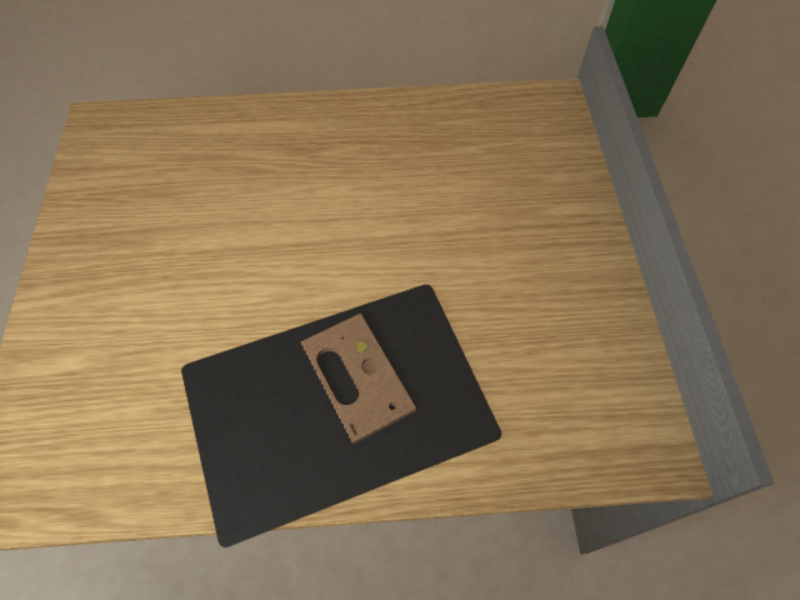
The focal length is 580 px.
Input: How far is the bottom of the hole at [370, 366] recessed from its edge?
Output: 10 millimeters
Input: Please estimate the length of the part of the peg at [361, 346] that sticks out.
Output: 6 millimeters
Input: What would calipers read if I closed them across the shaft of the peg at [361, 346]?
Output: 18 millimeters
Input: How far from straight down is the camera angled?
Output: 29°
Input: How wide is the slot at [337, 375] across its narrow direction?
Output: 42 millimeters
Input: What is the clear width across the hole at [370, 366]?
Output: 32 millimeters
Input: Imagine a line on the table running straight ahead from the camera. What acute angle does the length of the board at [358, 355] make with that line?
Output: 29°
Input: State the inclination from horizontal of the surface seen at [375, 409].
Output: 0°
